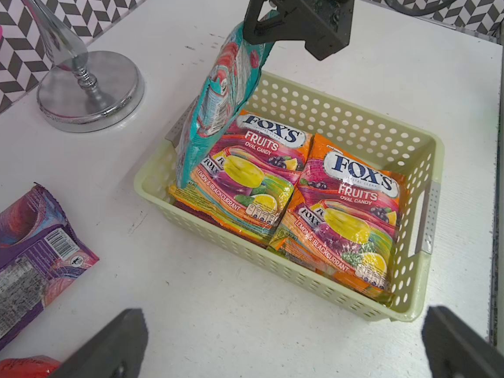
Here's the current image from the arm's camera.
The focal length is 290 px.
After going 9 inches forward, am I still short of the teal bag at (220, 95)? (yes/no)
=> no
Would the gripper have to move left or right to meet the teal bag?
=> left
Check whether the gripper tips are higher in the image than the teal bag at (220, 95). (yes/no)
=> no
